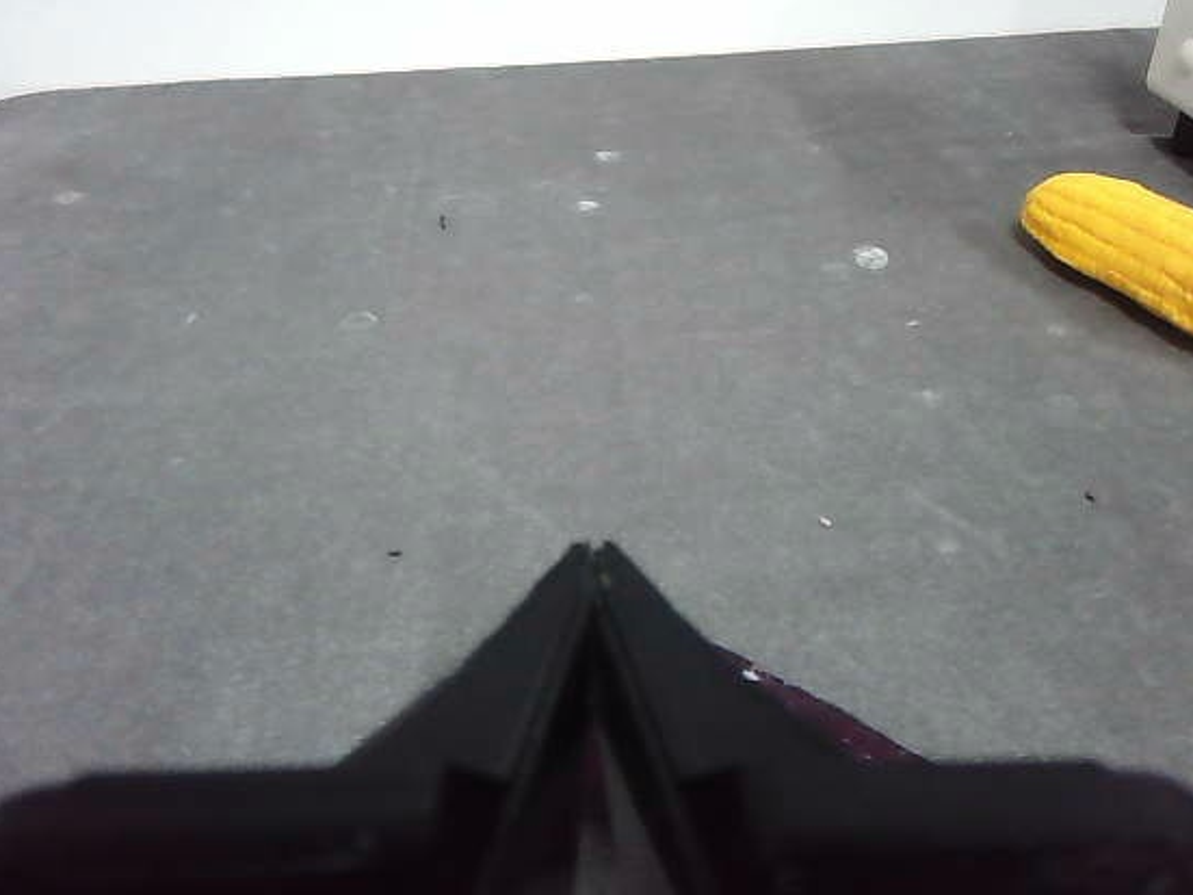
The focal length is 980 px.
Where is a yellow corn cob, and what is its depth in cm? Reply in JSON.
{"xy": [1189, 265], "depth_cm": 37.0}
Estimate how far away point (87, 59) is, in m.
0.705
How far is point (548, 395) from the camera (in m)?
0.370
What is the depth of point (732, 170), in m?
0.545
